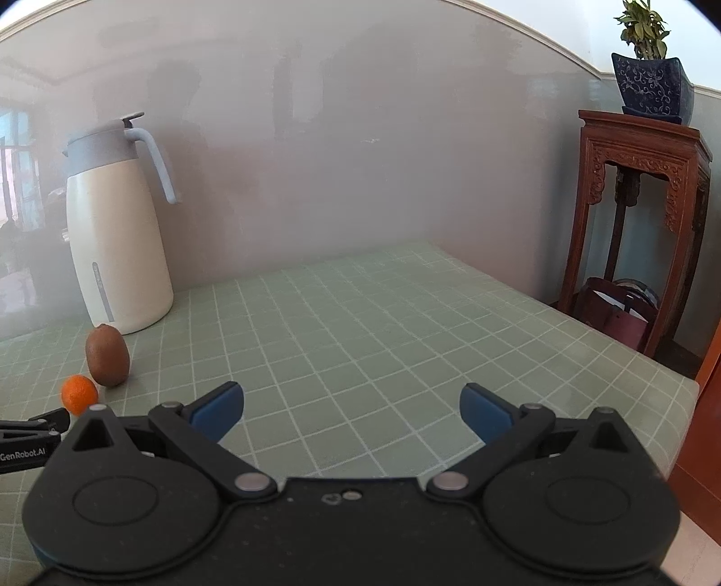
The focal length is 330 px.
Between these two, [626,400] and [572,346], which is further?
[572,346]

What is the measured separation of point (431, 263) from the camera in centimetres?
52.7

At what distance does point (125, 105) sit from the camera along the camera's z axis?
1.103ft

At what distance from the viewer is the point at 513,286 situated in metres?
0.810

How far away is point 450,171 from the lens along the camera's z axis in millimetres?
604

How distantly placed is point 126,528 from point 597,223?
4.042 feet

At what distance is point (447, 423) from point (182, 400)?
0.219 meters

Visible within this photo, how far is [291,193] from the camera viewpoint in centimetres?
50.1

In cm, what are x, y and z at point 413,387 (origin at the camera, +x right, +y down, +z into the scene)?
(5.1, 6.7, 26.8)

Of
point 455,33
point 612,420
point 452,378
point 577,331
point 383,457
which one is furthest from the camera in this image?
point 455,33

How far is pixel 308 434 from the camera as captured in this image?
0.227 meters

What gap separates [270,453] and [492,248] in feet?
2.251

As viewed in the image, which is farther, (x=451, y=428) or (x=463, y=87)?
(x=463, y=87)

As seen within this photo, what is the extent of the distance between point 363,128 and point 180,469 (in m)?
0.559

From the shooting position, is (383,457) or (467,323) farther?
(467,323)

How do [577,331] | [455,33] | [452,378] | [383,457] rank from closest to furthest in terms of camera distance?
[383,457]
[452,378]
[577,331]
[455,33]

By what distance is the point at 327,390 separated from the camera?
10.68 inches

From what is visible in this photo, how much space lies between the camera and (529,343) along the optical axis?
12.29 inches

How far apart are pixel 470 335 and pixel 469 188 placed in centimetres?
42.6

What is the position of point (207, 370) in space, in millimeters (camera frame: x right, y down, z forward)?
(-137, 62, 295)

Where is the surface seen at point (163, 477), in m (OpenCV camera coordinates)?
(-0.037, 0.033, 0.051)

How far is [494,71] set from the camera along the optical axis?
1.814 ft

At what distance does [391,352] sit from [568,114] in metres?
0.905
